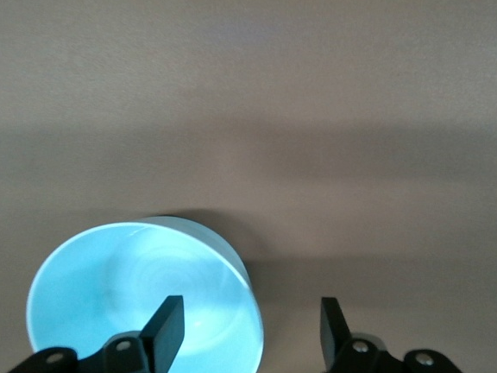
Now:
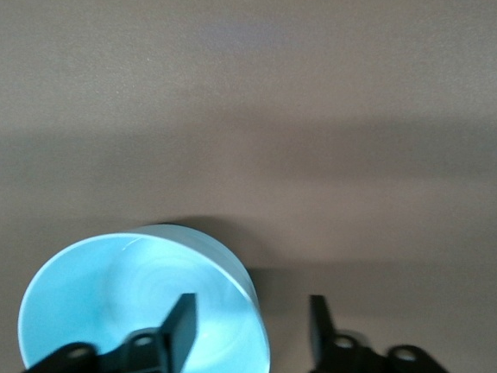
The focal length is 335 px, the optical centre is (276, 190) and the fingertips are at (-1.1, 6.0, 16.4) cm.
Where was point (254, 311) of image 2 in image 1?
[250, 300]
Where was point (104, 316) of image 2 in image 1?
[105, 304]
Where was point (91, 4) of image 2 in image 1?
[100, 8]
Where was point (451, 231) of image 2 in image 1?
[434, 228]
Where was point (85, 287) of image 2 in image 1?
[88, 276]
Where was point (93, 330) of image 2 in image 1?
[94, 317]
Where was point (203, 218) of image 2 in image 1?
[202, 211]
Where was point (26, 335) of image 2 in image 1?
[33, 322]
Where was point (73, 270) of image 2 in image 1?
[78, 259]
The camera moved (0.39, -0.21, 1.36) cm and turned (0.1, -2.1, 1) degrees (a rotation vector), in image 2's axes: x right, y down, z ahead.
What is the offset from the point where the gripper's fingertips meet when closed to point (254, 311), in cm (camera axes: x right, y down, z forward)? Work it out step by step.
Match in image 1: (250, 300)
Lens distortion: small
Corrected for the turn = (250, 300) rotated by (-0.1, 2.1, -1) degrees = (264, 301)
Shift in x = 264 - 254 = 10 px
Pixels from centre = 264 - 276 = -12 px
Depth = (focal length × move right - pixels from centre × move ahead) / shift = (335 × 0.39 - (-12) × 1.36) / 10 = (130.65 - (-16.32)) / 10 = 146.97 / 10 = 14.7 cm
Right of the camera = (x - centre x) × depth / focal length = (254 - 276) × 14.7 / 335 = -1.0 cm
Down from the camera = (y - centre y) × depth / focal length = (311 - 190) × 14.7 / 335 = 5.3 cm
From the fingertips = (right, down, depth) - fingertips = (-1.0, 5.3, 14.7) - (-1.1, 6.0, 16.4) = (0.1, -0.7, -1.7) cm
Would the fingertips close on that exact spot? yes
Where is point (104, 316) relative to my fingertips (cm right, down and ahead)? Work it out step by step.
Match in image 1: (105, 304)
Lens distortion: small
Corrected for the turn = (105, 304) rotated by (-0.1, 2.1, -1) degrees = (122, 305)
Shift in x = 122 - 104 = 18 px
Pixels from centre = 122 - 276 = -154 px
Depth = (focal length × move right - pixels from centre × move ahead) / shift = (335 × 0.39 - (-154) × 1.36) / 18 = (130.65 - (-209.44)) / 18 = 340.09 / 18 = 18.9 cm
Right of the camera = (x - centre x) × depth / focal length = (104 - 276) × 18.9 / 335 = -9.7 cm
Down from the camera = (y - centre y) × depth / focal length = (316 - 190) × 18.9 / 335 = 7.1 cm
From the fingertips = (right, down, depth) - fingertips = (-9.7, 7.1, 18.9) - (-1.1, 6.0, 16.4) = (-8.6, 1.1, 2.5) cm
Would the fingertips close on that exact spot? no
